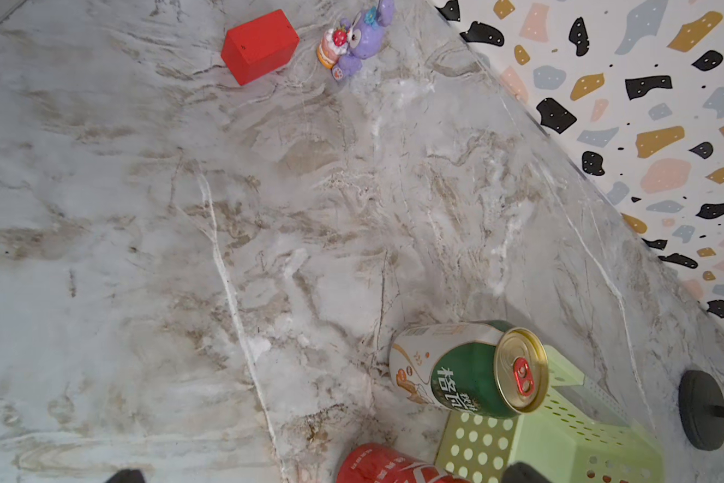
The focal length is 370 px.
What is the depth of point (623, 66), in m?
0.42
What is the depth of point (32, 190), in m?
0.24
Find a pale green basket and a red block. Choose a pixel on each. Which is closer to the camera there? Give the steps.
Pale green basket: pixel (600, 457), depth: about 38.7 cm
Red block: pixel (262, 41), depth: about 29.3 cm
Compare the depths: 29.3 < 38.7
Closer to the camera: red block
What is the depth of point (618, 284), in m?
0.52
